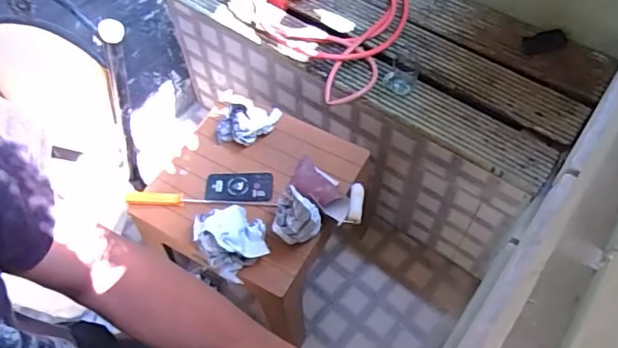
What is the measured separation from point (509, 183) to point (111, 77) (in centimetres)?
91.0

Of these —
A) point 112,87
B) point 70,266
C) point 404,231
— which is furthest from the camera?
point 404,231

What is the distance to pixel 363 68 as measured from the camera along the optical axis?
1356 millimetres

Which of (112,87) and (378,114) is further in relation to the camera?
(378,114)

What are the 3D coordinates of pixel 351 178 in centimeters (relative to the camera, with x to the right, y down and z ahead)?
(11.0, 1.2, 132.9)

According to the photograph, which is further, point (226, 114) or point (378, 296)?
point (378, 296)

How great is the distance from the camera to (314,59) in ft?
4.430

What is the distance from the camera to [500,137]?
49.51 inches

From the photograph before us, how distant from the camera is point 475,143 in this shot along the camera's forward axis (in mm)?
1244

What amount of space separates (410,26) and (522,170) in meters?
0.521

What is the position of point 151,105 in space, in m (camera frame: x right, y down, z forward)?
(-0.552, -0.240, 1.771)

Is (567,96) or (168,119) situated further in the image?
(168,119)

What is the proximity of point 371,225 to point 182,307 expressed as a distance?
127.8cm

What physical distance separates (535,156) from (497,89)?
0.734 feet

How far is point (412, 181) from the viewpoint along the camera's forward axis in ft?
4.767

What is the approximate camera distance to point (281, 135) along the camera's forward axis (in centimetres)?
134.9

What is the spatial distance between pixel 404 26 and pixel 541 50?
14.62 inches

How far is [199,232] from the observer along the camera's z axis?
1.114m

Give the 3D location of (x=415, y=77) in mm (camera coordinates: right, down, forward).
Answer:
(280, -256, 1338)

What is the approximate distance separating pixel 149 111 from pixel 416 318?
113.3cm

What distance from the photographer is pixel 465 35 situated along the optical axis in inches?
56.09

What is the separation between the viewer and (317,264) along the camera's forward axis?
64.63 inches

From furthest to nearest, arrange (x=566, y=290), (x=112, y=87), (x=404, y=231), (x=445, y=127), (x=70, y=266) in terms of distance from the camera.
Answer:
(x=404, y=231), (x=445, y=127), (x=112, y=87), (x=566, y=290), (x=70, y=266)
